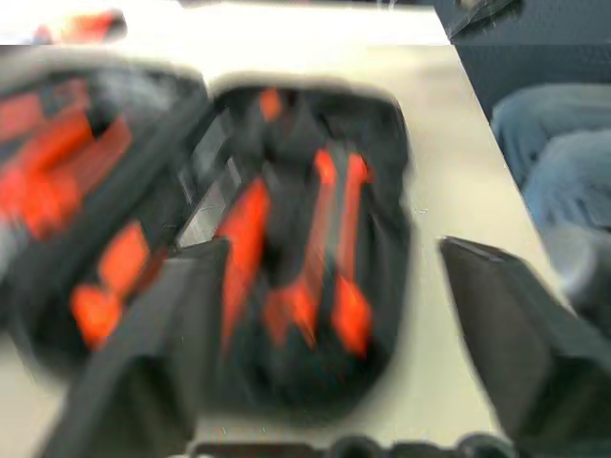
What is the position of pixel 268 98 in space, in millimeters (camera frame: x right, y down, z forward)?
(-27, -98, 282)

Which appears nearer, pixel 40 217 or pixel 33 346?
pixel 33 346

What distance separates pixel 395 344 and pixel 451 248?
6.1cm

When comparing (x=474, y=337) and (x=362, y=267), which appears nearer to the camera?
(x=474, y=337)

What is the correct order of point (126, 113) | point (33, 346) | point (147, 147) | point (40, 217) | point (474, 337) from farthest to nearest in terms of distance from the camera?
point (126, 113), point (147, 147), point (40, 217), point (33, 346), point (474, 337)

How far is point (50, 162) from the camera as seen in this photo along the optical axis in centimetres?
20.6

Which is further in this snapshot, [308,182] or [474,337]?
[308,182]

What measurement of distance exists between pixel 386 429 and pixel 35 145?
23.0cm

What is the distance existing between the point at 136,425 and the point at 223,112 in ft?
0.791

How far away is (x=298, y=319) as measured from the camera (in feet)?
0.471

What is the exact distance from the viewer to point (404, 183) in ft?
0.690

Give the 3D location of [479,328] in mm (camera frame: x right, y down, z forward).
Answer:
(37, 21, 80)

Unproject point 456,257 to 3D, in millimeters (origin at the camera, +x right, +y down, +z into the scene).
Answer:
(38, 7, 94)

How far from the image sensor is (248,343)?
13.9 cm

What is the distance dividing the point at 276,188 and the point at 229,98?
11.9 cm

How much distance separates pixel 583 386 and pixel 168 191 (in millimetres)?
187

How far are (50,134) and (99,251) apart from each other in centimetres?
10.3

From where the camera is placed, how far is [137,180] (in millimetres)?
196

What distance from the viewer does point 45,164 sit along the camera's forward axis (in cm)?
20.3

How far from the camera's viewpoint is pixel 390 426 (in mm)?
138

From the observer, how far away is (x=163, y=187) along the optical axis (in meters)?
0.200

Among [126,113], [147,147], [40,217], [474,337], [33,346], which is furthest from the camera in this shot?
[126,113]

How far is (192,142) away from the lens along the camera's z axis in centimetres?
23.5
